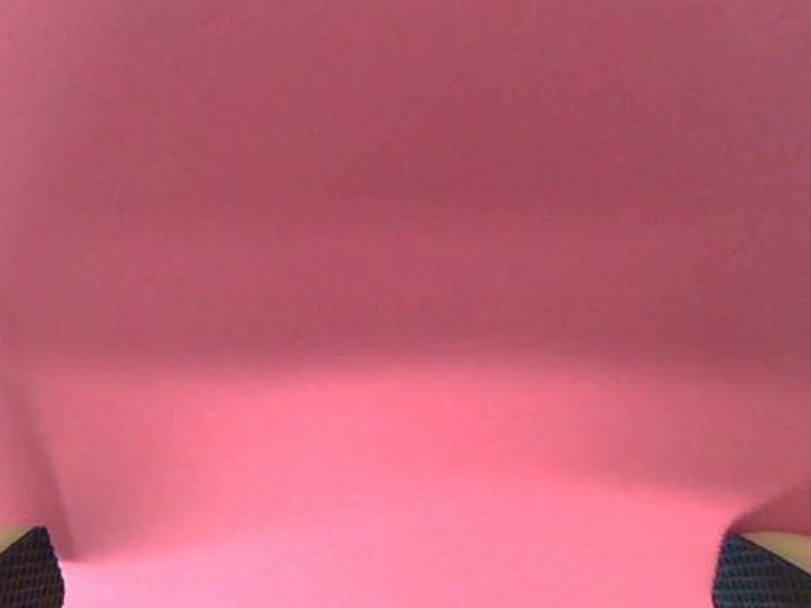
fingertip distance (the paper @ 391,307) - 4 cm
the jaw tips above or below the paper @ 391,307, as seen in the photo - below
